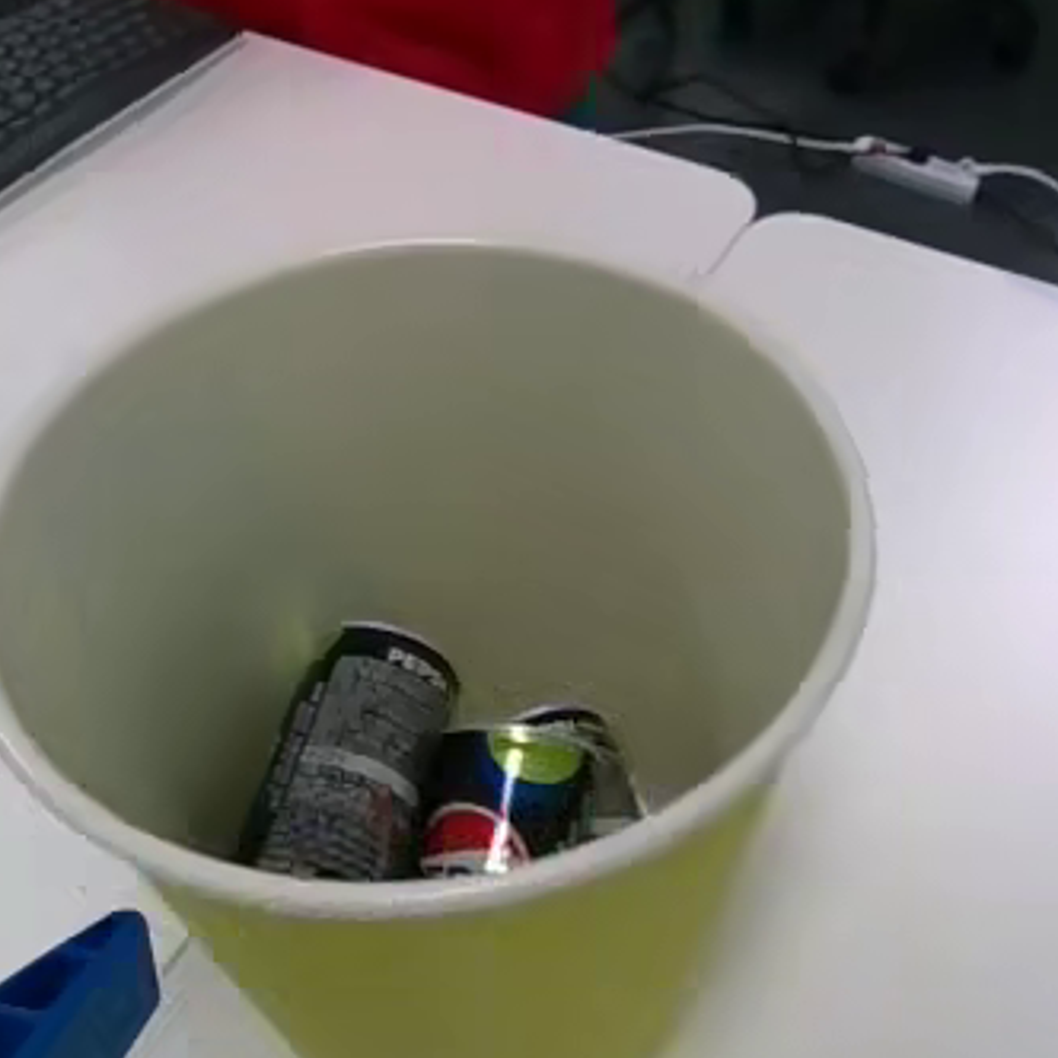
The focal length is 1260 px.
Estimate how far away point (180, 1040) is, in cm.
43.5
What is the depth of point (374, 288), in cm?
35.7
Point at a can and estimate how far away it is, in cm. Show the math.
Location: (485, 804)
Opposite edges: (427, 794), (582, 813)
Size in pixels = sqrt((582 - 427)^2 + (813 - 794)^2) = 156 px
Physical size ≈ 4.8 cm
Depth = focal length * physical size / size in pixels = 1260 * 4.8 / 156 = 38.8 cm
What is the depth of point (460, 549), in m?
0.426
